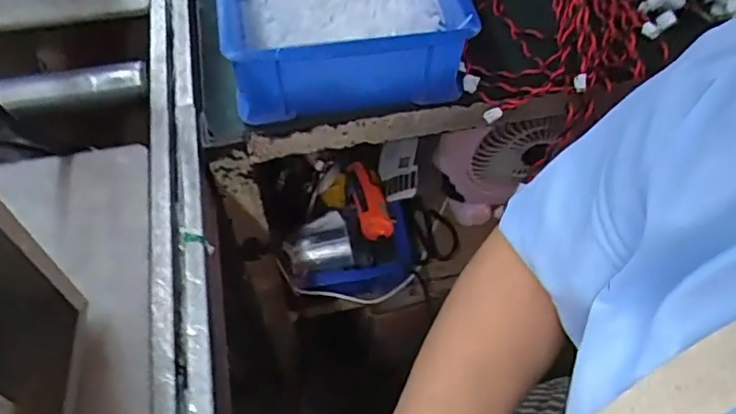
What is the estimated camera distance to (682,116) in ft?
0.785

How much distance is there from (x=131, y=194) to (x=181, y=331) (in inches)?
5.32

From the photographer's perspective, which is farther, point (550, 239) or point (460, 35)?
point (460, 35)

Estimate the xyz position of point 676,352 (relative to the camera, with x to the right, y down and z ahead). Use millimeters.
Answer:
(125, 59, 243)

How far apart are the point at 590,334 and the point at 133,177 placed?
0.384 meters

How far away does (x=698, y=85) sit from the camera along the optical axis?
0.793 ft

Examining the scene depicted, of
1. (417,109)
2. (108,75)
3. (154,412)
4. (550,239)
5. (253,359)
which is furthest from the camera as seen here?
(253,359)

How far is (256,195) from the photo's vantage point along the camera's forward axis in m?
0.588

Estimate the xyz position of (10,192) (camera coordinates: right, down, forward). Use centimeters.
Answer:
(-28.7, -1.2, 48.1)

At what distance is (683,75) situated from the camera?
9.78 inches

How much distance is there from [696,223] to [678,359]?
0.056 metres

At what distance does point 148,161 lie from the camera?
518mm

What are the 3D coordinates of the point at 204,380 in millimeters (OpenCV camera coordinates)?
(-111, 118, 408)

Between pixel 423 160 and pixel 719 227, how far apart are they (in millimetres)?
649

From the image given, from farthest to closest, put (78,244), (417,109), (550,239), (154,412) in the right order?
(417,109) → (78,244) → (154,412) → (550,239)

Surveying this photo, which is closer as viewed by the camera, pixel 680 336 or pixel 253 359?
pixel 680 336

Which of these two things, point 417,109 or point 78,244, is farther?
point 417,109

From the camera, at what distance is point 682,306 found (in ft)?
0.790

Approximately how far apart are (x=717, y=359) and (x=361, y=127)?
1.202ft

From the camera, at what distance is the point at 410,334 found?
1.008 meters

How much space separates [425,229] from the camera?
0.925 meters

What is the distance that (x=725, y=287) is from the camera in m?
0.229

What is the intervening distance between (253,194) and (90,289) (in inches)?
7.17
